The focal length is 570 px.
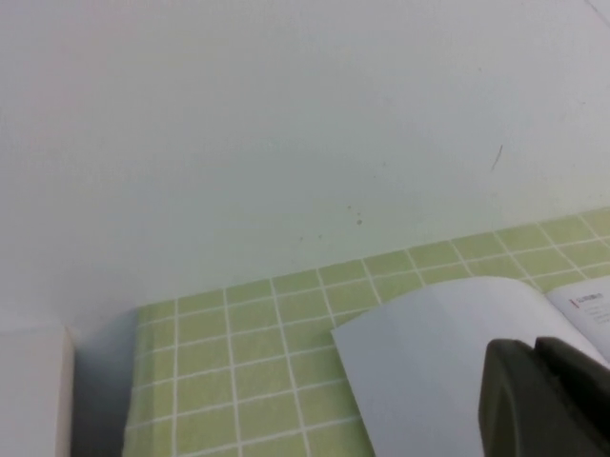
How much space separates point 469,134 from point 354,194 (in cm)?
13.0

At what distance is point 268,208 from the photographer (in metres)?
0.587

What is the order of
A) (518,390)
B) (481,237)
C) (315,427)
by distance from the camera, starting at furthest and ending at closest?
(481,237)
(315,427)
(518,390)

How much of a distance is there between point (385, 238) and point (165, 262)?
9.40 inches

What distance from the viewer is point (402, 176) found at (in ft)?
1.959

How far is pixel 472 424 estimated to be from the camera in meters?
0.441

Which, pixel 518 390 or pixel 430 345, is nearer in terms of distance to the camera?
pixel 518 390

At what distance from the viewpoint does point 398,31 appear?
0.514 metres

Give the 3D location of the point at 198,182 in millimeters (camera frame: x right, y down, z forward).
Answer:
(-100, -52, 557)

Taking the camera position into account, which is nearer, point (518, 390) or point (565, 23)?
point (518, 390)

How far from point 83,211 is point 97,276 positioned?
77 millimetres

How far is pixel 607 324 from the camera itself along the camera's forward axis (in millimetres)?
511

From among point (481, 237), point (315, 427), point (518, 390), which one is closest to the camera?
point (518, 390)

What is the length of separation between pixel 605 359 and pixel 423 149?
252 millimetres

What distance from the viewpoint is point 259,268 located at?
0.627 metres

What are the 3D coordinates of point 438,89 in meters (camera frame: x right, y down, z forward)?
(0.131, -0.139, 0.552)

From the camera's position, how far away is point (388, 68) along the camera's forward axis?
530 mm

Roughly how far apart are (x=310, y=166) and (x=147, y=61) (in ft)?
0.587

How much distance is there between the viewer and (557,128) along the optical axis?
1.968 feet

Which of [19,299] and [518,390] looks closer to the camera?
[518,390]

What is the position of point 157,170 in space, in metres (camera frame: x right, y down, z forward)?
(-0.136, -0.061, 0.543)

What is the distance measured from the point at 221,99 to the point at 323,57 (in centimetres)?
9.8

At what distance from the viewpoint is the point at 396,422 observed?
451 millimetres
